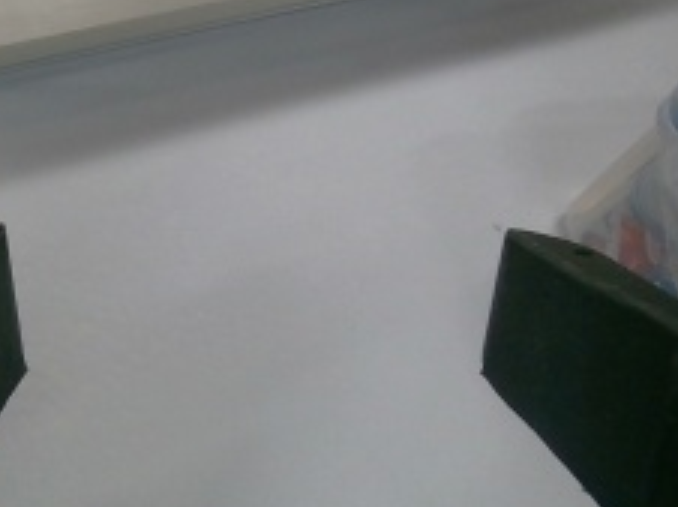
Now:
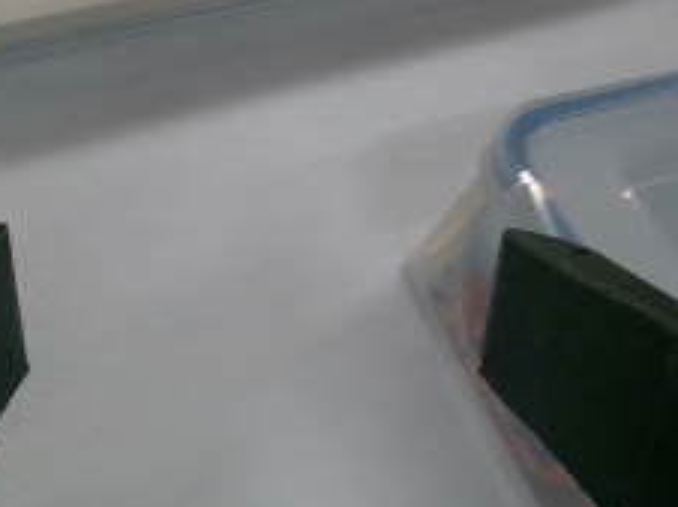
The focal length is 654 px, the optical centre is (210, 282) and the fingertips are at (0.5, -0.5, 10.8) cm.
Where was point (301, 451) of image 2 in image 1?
[327, 452]
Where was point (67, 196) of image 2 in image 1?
[111, 196]
